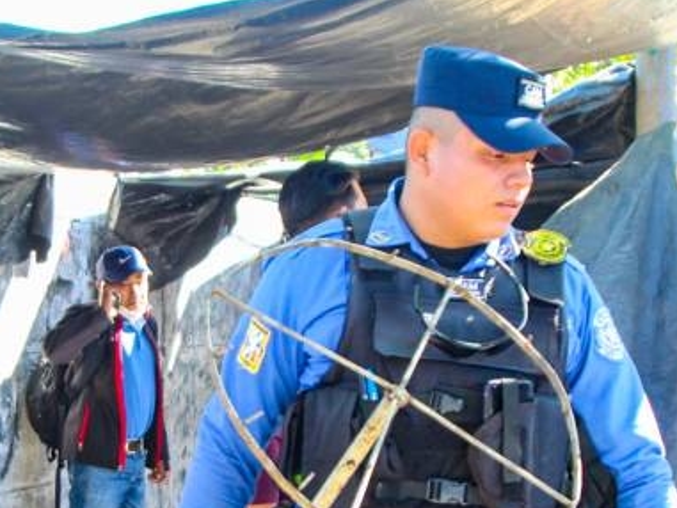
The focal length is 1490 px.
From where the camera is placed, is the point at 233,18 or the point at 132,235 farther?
the point at 132,235

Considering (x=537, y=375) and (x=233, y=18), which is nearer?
(x=537, y=375)

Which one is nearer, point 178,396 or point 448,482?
point 448,482

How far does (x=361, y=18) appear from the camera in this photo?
4.29m

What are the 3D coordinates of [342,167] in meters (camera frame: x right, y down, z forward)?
(0.01, -0.33, 5.75)

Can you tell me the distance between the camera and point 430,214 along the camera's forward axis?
319cm

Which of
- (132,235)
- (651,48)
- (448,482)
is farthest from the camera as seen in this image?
(132,235)

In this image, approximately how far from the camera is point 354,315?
3006mm

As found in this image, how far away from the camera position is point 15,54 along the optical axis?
4.10 meters

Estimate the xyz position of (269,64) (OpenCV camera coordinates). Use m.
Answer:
(-0.22, -0.59, 4.65)

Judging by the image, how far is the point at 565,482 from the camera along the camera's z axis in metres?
3.04

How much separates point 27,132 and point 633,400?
2.60 m

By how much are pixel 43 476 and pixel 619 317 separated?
422cm

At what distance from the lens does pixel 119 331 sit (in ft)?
25.6

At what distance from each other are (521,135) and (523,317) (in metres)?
0.38

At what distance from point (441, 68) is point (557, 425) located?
0.81m

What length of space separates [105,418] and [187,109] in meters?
3.14

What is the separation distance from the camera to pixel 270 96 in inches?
200

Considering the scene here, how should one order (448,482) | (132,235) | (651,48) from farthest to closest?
(132,235) → (651,48) → (448,482)

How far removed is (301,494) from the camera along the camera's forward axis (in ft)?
8.81

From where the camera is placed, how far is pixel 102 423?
7.77m

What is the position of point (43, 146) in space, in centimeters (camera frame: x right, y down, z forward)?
(-105, -38, 523)

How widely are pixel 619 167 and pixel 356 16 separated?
67.4 inches
